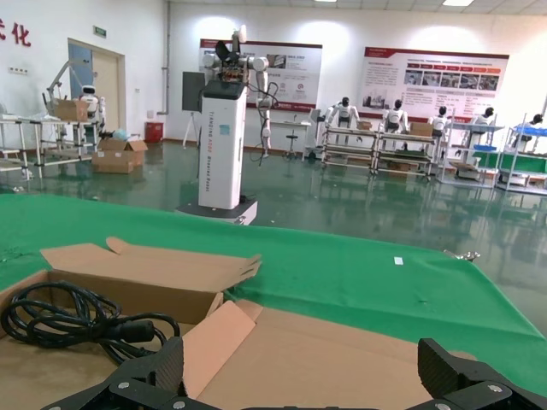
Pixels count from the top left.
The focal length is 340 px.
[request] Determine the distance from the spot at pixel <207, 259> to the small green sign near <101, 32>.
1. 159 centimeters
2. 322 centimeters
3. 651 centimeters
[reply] 3
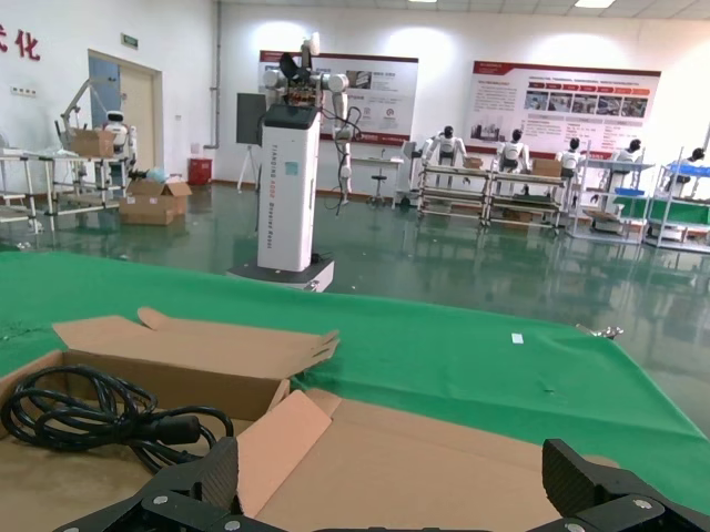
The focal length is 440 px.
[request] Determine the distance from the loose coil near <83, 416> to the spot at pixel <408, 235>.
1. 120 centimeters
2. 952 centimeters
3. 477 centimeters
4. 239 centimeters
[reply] 3
